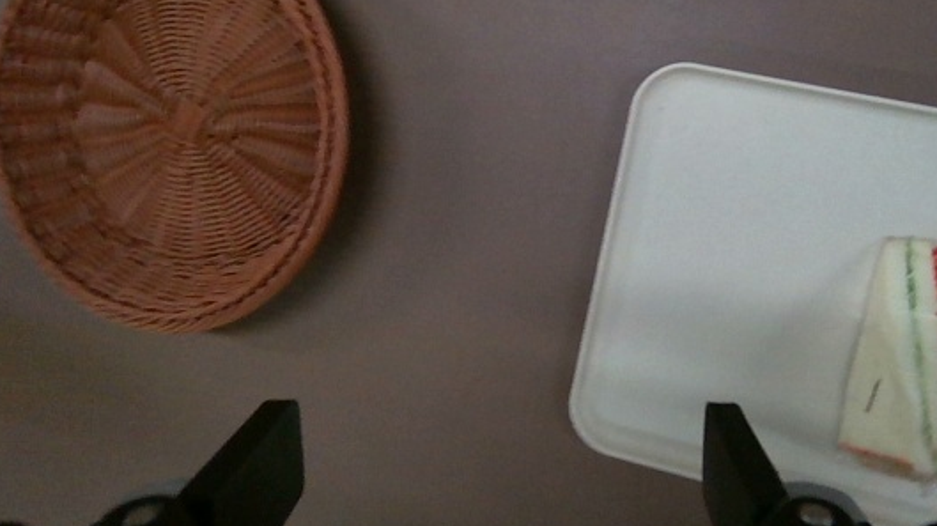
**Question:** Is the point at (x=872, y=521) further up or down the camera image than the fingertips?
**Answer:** down

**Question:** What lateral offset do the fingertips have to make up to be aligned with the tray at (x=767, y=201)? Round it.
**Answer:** right: 0.15 meters

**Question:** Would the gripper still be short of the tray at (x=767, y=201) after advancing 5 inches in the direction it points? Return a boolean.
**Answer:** true

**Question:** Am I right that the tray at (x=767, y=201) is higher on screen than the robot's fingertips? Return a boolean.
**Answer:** true

